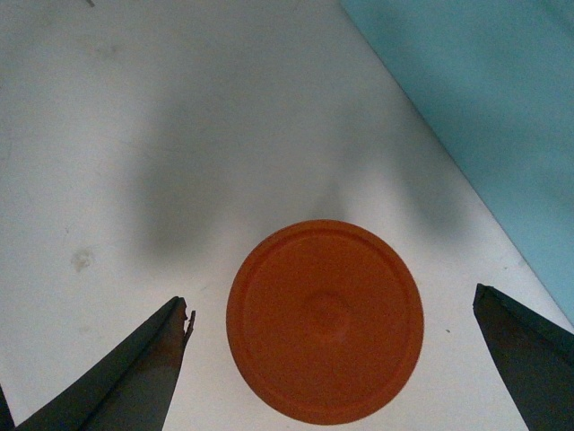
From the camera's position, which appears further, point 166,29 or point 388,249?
point 166,29

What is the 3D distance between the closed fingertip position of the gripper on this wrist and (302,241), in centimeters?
2.1

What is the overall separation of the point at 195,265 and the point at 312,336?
9.6 cm

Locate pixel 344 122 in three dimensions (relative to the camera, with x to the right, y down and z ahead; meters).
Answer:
(0.030, -0.051, 0.187)

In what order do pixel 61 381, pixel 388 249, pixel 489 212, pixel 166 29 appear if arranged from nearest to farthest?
1. pixel 388 249
2. pixel 61 381
3. pixel 489 212
4. pixel 166 29

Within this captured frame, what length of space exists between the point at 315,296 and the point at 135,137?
14.0cm

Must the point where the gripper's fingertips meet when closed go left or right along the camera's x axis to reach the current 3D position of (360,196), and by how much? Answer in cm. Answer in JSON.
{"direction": "right", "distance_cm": 2.8}

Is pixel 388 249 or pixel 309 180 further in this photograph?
pixel 309 180

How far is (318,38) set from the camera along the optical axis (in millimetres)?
200

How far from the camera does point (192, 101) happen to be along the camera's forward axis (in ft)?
0.61

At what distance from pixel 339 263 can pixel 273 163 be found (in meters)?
0.10

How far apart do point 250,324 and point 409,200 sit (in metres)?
0.12

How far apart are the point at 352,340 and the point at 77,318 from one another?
13.6cm

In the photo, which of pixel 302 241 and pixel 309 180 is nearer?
pixel 302 241

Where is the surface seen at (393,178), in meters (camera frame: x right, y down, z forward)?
(0.053, -0.021, 0.179)

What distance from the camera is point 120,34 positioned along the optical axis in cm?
19.6

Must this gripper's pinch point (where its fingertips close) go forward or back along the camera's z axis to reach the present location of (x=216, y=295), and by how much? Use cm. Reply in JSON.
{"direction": "forward", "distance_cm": 6.1}

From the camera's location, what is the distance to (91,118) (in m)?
0.18

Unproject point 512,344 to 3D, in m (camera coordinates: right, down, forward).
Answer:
(0.054, 0.030, 0.085)

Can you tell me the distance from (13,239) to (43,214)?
0.02 metres

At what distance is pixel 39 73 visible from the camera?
0.19 meters

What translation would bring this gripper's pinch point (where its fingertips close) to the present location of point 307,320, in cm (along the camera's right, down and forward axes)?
(-0.3, 0.1, -1.7)

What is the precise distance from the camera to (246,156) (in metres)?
0.18

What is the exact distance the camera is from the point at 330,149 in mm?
182

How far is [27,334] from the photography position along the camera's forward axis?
0.520 feet

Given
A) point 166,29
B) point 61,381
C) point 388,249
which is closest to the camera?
point 388,249

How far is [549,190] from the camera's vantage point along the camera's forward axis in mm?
135
